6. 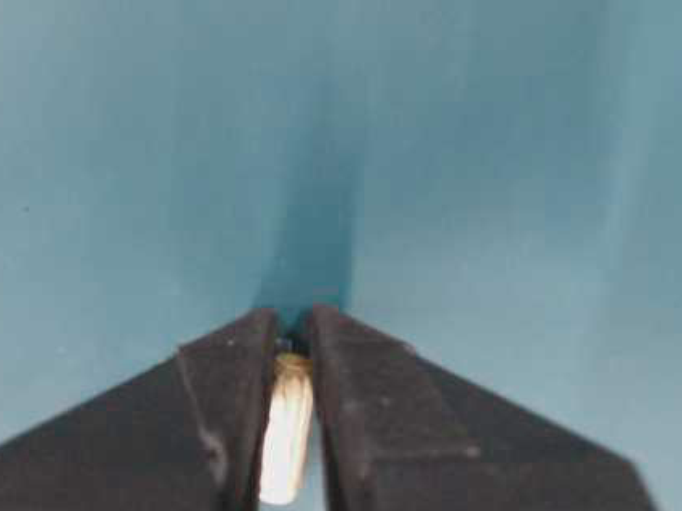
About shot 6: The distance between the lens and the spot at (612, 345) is 163 mm.
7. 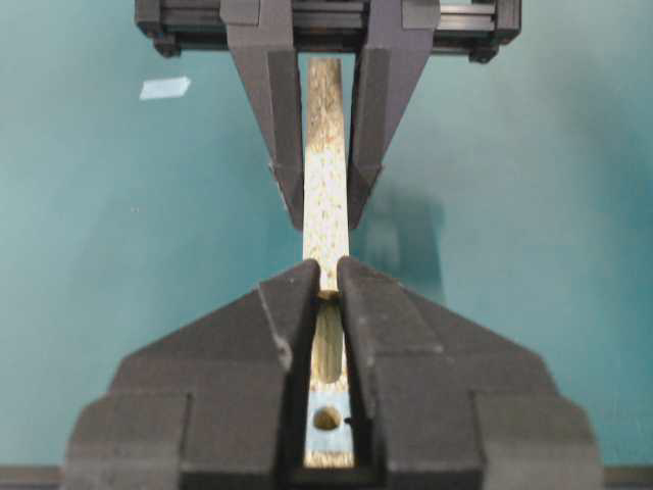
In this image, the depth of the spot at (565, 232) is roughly 295 mm.
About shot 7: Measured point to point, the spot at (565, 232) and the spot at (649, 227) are 38 mm apart.
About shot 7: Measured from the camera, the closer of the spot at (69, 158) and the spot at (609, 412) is the spot at (609, 412).
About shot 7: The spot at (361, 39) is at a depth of 266 mm.
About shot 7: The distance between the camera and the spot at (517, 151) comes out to 338 mm.
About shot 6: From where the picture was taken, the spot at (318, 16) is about 146 mm away.
